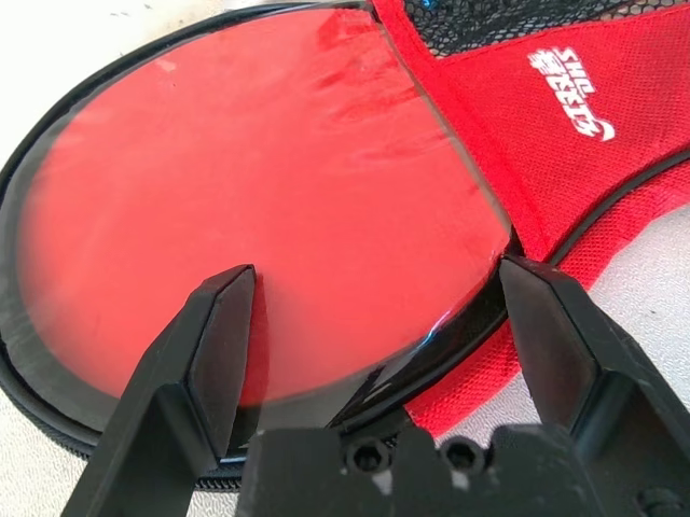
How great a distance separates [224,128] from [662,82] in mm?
163

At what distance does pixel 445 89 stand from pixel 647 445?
5.25 inches

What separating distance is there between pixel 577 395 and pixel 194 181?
0.139 m

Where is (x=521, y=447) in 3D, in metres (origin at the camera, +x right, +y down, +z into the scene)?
(0.025, 0.026, 0.060)

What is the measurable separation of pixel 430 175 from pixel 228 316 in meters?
0.084

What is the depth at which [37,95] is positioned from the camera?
211 millimetres

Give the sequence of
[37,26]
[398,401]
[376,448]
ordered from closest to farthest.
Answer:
1. [376,448]
2. [398,401]
3. [37,26]

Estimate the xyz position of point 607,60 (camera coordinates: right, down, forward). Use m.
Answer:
(0.098, -0.076, 0.158)

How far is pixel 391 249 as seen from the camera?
5.26 inches

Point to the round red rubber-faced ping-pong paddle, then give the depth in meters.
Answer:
[249,206], 0.149 meters

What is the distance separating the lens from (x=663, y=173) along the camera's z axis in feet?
0.445

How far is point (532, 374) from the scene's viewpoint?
0.102 meters

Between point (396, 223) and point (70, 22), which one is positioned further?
point (70, 22)

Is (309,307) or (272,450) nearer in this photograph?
(272,450)

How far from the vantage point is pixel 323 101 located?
170 mm

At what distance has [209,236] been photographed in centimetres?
14.5

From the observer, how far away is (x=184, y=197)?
15.5 centimetres

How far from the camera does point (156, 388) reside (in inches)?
3.03
